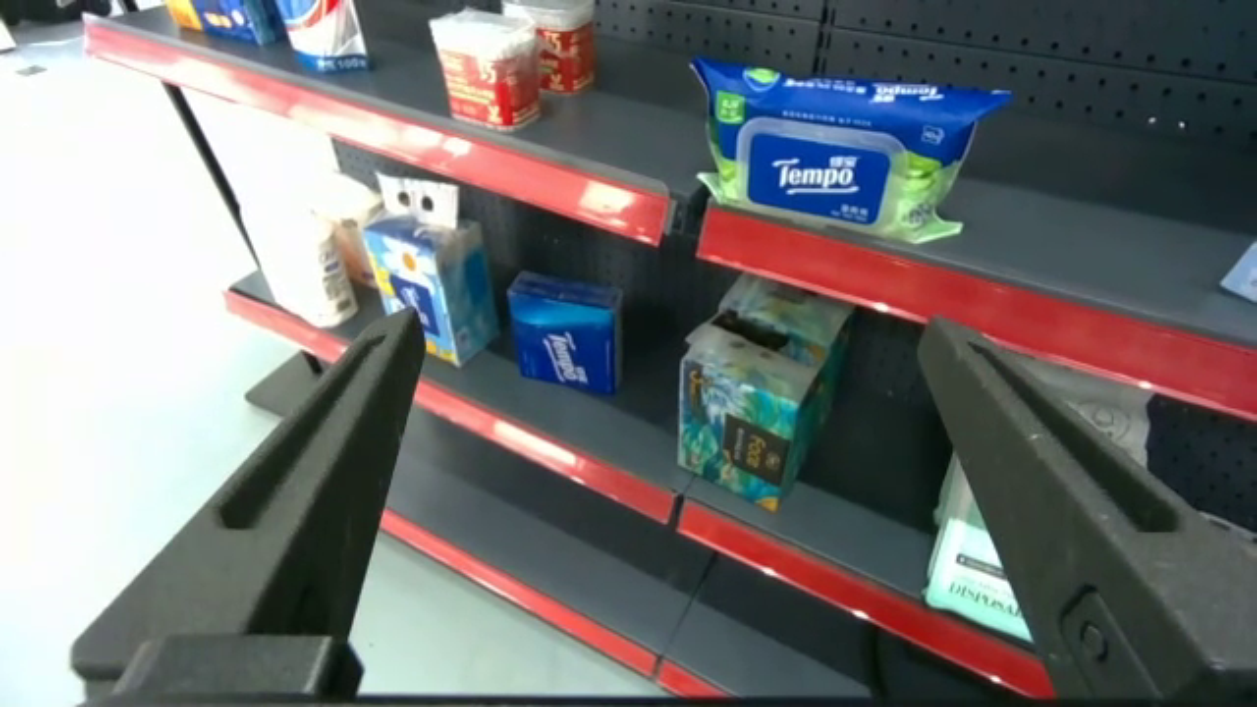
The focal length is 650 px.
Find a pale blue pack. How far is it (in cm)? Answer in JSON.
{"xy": [429, 264], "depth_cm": 85.7}
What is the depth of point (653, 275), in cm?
97.9
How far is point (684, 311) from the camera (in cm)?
98.8
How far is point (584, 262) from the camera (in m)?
1.038
